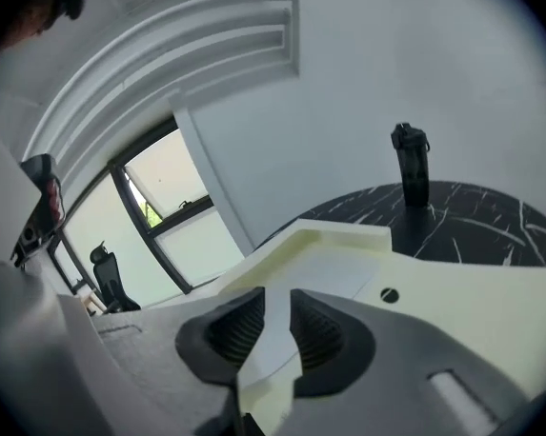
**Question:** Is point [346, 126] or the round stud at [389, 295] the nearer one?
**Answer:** the round stud at [389, 295]

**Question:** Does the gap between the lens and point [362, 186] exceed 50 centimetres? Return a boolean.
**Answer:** true

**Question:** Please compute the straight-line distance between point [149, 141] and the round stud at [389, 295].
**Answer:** about 186.0 centimetres

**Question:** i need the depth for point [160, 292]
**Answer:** about 153.1 centimetres

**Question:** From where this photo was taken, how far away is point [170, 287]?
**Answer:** about 153.7 centimetres

